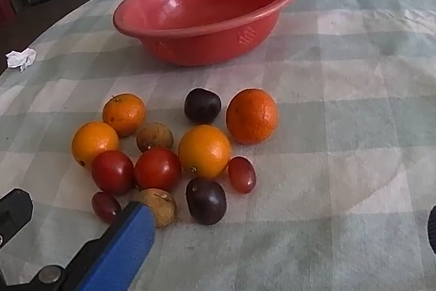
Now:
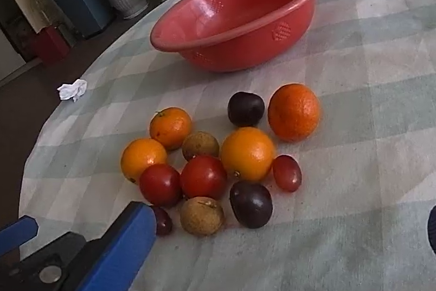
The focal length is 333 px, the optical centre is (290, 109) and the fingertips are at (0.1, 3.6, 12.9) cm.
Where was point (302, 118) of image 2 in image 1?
[262, 124]
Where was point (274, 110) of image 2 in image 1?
[234, 112]
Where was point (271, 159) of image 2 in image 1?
[227, 159]
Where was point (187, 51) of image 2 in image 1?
[148, 39]
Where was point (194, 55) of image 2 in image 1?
[156, 44]
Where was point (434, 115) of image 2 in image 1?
[384, 137]
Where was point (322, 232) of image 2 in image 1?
[274, 234]
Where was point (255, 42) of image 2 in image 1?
[219, 42]
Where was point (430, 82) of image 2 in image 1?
[382, 105]
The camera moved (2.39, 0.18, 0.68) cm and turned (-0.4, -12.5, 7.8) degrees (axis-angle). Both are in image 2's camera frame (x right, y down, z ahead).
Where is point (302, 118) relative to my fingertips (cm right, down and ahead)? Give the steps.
Match in image 1: (262, 124)
Lens distortion: small
Without the rotation = (262, 124) rotated by (0.4, 12.5, -7.8) degrees = (337, 120)
Shift in x = 337 - 302 = 35 px
Pixels from centre = 337 - 290 = 47 px
Depth = (focal length * move right - pixels from centre * move ahead) / shift = (333 * 2.39 - 47 * 0.68) / 35 = (795.87 - 31.96) / 35 = 763.91 / 35 = 21.8 cm
Right of the camera = (x - centre x) * depth / focal length = (302 - 290) * 21.8 / 333 = 0.8 cm
Down from the camera = (y - centre y) * depth / focal length = (118 - 109) * 21.8 / 333 = 0.6 cm
Offset = (right, down, depth) - fingertips = (0.8, 0.6, 21.8) - (0.1, 3.6, 12.9) = (0.7, -3.0, 8.9) cm
Between the fingers? no
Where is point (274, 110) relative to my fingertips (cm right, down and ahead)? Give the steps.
Match in image 1: (234, 112)
Lens distortion: small
Without the rotation = (234, 112) rotated by (0.4, 12.5, -7.8) degrees = (308, 112)
Shift in x = 308 - 274 = 34 px
Pixels from centre = 308 - 290 = 18 px
Depth = (focal length * move right - pixels from centre * move ahead) / shift = (333 * 2.39 - 18 * 0.68) / 34 = (795.87 - 12.24) / 34 = 783.63 / 34 = 23.0 cm
Right of the camera = (x - centre x) * depth / focal length = (274 - 290) * 23.0 / 333 = -1.1 cm
Down from the camera = (y - centre y) * depth / focal length = (110 - 109) * 23.0 / 333 = 0.1 cm
Offset = (right, down, depth) - fingertips = (-1.1, 0.1, 23.0) - (0.1, 3.6, 12.9) = (-1.2, -3.5, 10.1) cm
Between the fingers? no
